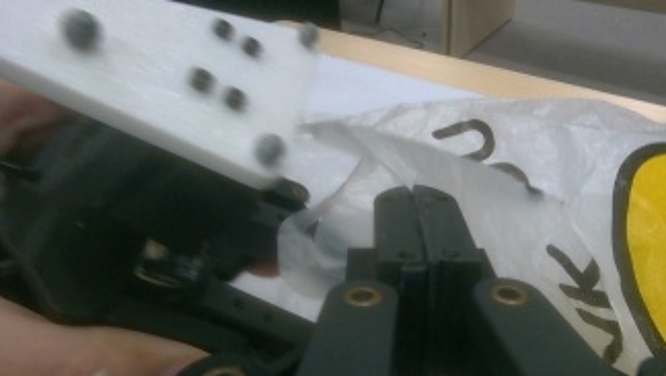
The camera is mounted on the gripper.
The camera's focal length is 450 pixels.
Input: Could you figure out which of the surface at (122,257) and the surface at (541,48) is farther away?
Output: I'd go with the surface at (541,48).
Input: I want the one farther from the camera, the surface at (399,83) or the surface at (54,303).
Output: I'd go with the surface at (399,83).
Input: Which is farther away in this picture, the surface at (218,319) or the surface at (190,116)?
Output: The surface at (218,319) sits farther back.
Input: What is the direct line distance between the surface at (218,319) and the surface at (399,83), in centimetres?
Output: 40.6 centimetres
